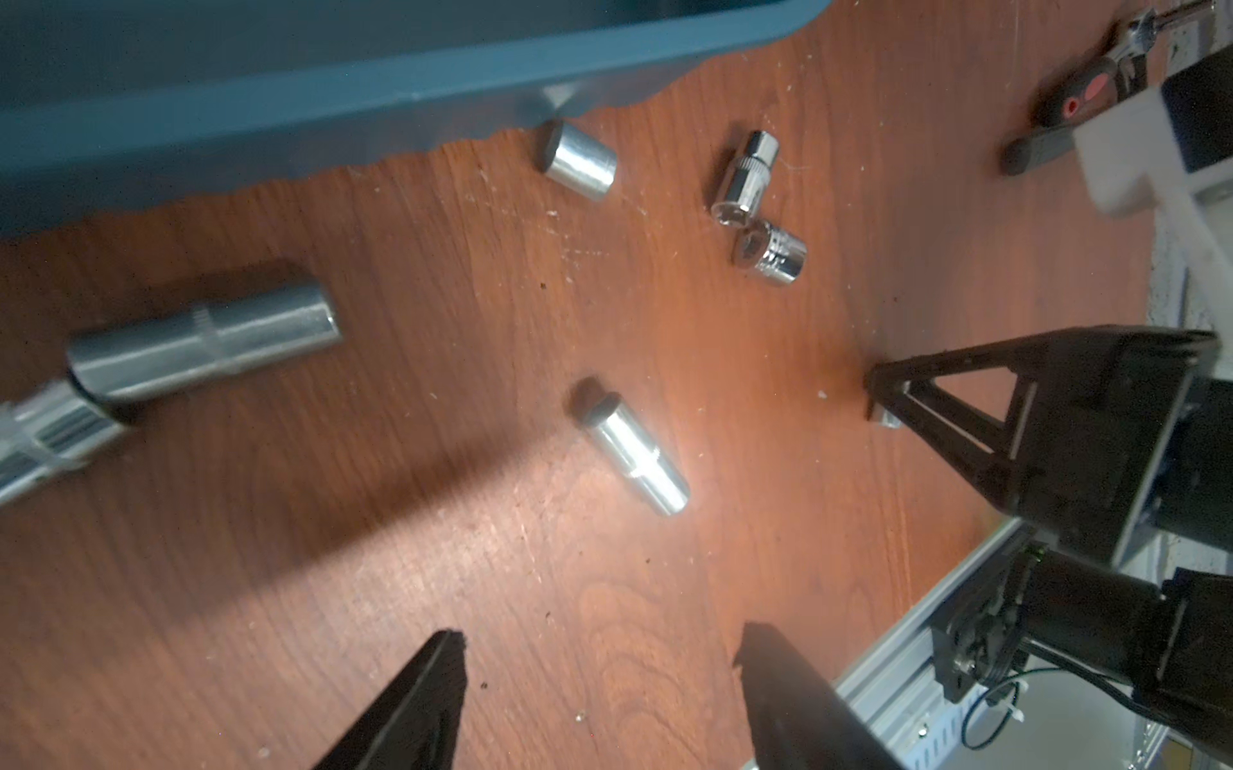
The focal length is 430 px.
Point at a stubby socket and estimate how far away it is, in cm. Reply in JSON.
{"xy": [582, 155], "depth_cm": 13.2}
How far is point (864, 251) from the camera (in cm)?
21.4
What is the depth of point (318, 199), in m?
0.115
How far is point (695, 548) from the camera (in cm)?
19.0
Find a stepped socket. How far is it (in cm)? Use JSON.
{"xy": [638, 453], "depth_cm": 15.3}
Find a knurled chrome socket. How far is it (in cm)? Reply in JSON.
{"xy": [742, 178], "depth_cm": 16.0}
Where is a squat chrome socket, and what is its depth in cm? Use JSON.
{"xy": [772, 253], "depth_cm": 16.6}
